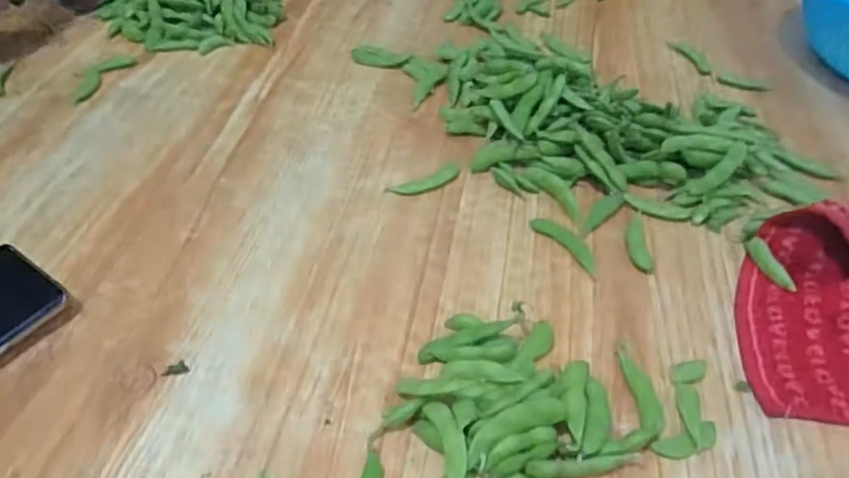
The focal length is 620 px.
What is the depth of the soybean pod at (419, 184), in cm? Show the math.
Edge pixels: (392, 193), (458, 166)
Real size ≈ 5.4 cm
Apparent size = √((458 − 392)² + (193 − 166)²) = 71 px
Depth = focal length × real size / apparent size = 620 × 5.4 / 71 = 47.2 cm
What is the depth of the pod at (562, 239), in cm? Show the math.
Edge pixels: (530, 220), (595, 270)
Real size ≈ 5.6 cm
Apparent size = √((595 − 530)² + (270 − 220)²) = 82 px
Depth = focal length × real size / apparent size = 620 × 5.6 / 82 = 42.3 cm
